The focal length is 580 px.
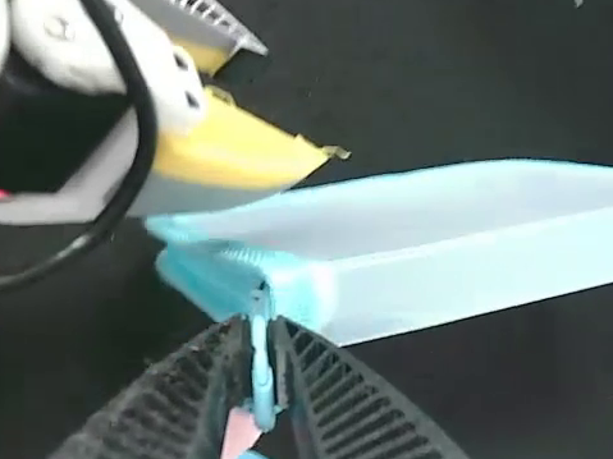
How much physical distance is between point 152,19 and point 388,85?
162mm

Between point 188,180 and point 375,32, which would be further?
point 375,32

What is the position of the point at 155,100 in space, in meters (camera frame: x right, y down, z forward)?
(-0.029, -0.025, 0.111)

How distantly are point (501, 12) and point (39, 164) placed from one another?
0.304m

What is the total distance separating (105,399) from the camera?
221 millimetres

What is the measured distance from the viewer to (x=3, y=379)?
0.213 m

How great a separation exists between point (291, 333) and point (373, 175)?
17.1 centimetres

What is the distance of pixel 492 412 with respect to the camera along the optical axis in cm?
26.7

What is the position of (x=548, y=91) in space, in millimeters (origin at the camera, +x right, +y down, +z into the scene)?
(138, -79, 335)

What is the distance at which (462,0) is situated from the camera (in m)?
0.336

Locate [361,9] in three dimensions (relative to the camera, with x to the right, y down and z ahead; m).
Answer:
(0.029, -0.117, 0.312)

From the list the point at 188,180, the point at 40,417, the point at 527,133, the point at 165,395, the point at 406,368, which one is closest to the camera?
the point at 165,395

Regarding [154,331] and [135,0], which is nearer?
[135,0]

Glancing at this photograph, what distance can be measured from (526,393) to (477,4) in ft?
0.711

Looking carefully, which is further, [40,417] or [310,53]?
[310,53]

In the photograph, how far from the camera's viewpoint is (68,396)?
0.218 m

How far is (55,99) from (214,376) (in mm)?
58

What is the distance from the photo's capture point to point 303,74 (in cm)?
28.9

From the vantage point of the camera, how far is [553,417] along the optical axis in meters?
0.276

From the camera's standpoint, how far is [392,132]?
29.5 centimetres

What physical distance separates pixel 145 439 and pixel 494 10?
1.071ft

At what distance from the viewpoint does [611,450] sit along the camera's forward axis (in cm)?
28.0

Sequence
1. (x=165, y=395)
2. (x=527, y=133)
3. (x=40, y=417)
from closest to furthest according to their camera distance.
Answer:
1. (x=165, y=395)
2. (x=40, y=417)
3. (x=527, y=133)
